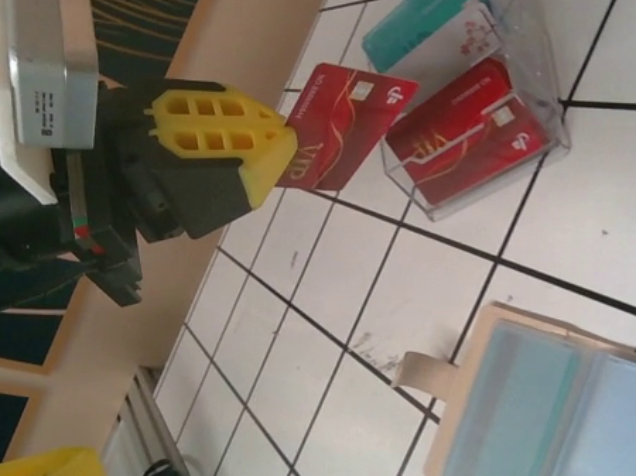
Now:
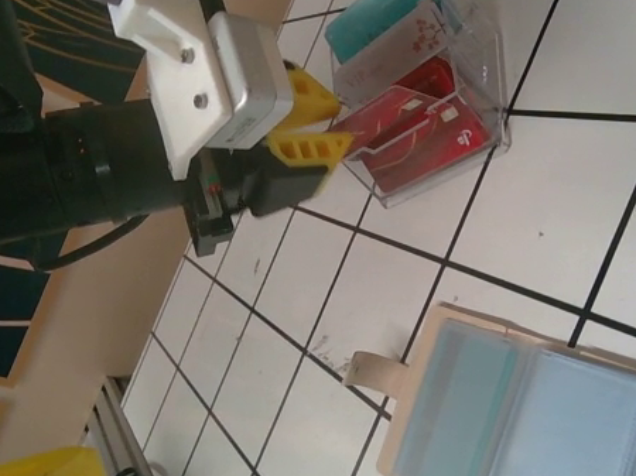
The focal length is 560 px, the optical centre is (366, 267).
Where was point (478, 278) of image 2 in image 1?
[534, 278]
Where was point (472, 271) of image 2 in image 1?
[528, 270]
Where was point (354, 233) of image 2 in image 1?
[397, 228]
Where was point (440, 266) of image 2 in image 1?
[492, 263]
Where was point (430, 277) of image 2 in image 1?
[481, 275]
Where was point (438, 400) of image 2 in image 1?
[492, 404]
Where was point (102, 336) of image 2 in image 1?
[135, 326]
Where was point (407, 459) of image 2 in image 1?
[458, 465]
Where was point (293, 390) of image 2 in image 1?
[333, 387]
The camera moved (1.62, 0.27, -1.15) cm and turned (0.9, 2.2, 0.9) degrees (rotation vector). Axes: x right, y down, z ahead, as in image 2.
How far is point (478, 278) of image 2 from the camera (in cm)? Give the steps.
In image 1: (534, 278)
Lens distortion: small
Without the rotation = (534, 278) rotated by (-0.9, -2.2, -0.9) degrees = (511, 284)
Disparity in x = 511 - 478 = 33 px
Pixels from centre = 511 - 366 = 145 px
Depth = (focal length * move right - pixels from centre * move ahead) / disparity = (560 * 1.62 - 145 * (-1.15)) / 33 = (907.2 - (-166.75)) / 33 = 1073.95 / 33 = 32.5 cm
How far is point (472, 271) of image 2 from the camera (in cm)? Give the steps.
In image 1: (528, 270)
Lens distortion: small
Without the rotation = (528, 270) rotated by (-0.9, -2.2, -0.9) degrees = (505, 276)
Disparity in x = 505 - 472 = 33 px
Pixels from centre = 505 - 366 = 139 px
Depth = (focal length * move right - pixels from centre * move ahead) / disparity = (560 * 1.62 - 139 * (-1.15)) / 33 = (907.2 - (-159.85)) / 33 = 1067.05 / 33 = 32.3 cm
